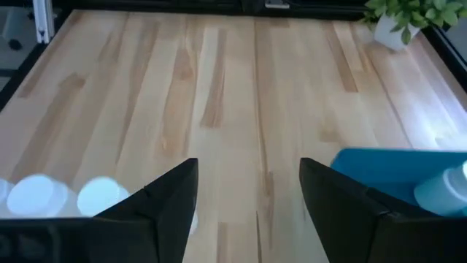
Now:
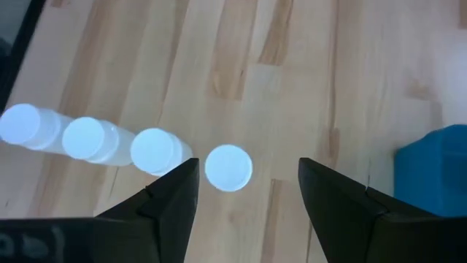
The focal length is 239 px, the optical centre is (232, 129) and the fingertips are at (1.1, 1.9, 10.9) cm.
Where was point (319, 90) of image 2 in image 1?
[252, 142]
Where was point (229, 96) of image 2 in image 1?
[176, 154]
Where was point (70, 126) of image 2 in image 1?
[18, 184]
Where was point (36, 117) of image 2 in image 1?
out of view
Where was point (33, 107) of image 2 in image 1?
out of view
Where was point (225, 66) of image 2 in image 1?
[172, 131]
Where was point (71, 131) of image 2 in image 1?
[19, 189]
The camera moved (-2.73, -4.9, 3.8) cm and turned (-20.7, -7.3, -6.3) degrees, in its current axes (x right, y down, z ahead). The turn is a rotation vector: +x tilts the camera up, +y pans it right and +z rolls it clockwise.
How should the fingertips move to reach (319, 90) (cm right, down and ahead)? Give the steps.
Match in image 1: (252, 142)
Lens distortion: small
With the camera's turn undone = (252, 142) rotated by (20.7, 7.3, 6.3) degrees = (288, 57)
Parallax in y = 57 - 90 = -33 px
Pixels from centre = 57 - 129 = -72 px
Depth = (focal length · move down - pixels from centre · move ahead) / parallax = (239 · (-4.9) - (-72) · 3.8) / (-33) = (-1171.1 - (-273.6)) / (-33) = -897.5 / (-33) = 27.2 cm
Right of the camera = (x - centre x) · depth / focal length = (319 - 232) · 27.2 / 239 = 9.9 cm
Down from the camera = (y - centre y) · depth / focal length = (90 - 129) · 27.2 / 239 = -4.4 cm
Offset = (right, down, depth) - fingertips = (9.9, -4.4, 27.2) - (1.1, 1.9, 10.9) = (8.8, -6.3, 16.3) cm
If I closed now, would that point be between the fingertips? no
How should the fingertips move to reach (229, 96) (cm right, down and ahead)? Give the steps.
Match in image 1: (176, 154)
Lens distortion: small
With the camera's turn undone = (176, 154) rotated by (20.7, 7.3, 6.3) degrees = (209, 62)
Parallax in y = 62 - 96 = -34 px
Pixels from centre = 62 - 129 = -67 px
Depth = (focal length · move down - pixels from centre · move ahead) / parallax = (239 · (-4.9) - (-67) · 3.8) / (-34) = (-1171.1 - (-254.6)) / (-34) = -916.5 / (-34) = 27.0 cm
Right of the camera = (x - centre x) · depth / focal length = (229 - 232) · 27.0 / 239 = -0.3 cm
Down from the camera = (y - centre y) · depth / focal length = (96 - 129) · 27.0 / 239 = -3.7 cm
Offset = (right, down, depth) - fingertips = (-0.3, -3.7, 27.0) - (1.1, 1.9, 10.9) = (-1.4, -5.6, 16.1) cm
If I closed now, would that point be between the fingertips? no
